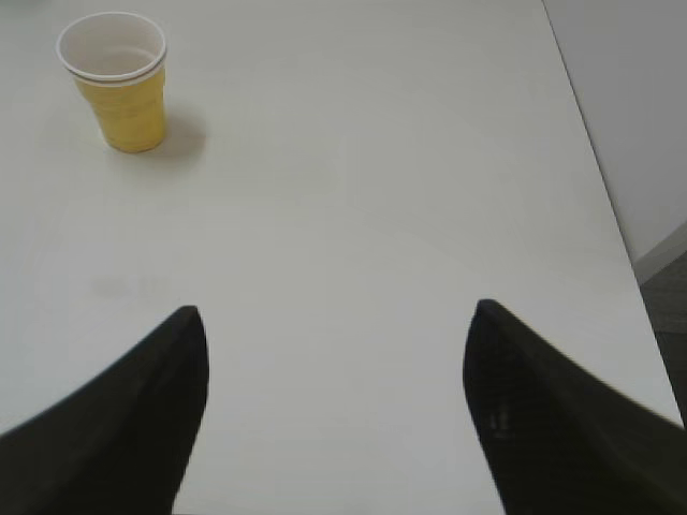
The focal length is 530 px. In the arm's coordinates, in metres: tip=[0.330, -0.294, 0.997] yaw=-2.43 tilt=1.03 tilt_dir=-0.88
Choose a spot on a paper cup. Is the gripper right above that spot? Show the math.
Paper cup: at (114, 81)
Where the gripper would land: (321, 504)
Gap right in the picture ≈ -0.139 m
Gap up in the picture ≈ 0.235 m
Picture right, in the arm's axes = (cos(yaw), sin(yaw)) = (cos(-2.43), sin(-2.43)) = (-0.757, -0.653)
Picture up, in the arm's axes = (-sin(yaw), cos(yaw)) = (0.653, -0.757)
Move = gap right × picture right + gap up × picture up = -0.139 × (-0.757, -0.653) + 0.235 × (0.653, -0.757) = (0.259, -0.087) m
Target = tip + move = (0.330, -0.294) + (0.259, -0.087) = (0.589, -0.381) m
Distance to move = √(0.259² + (-0.087)²) = 0.273 m
Lined up (within 0.02 m)? 0.273 ≥ 0.02, so no
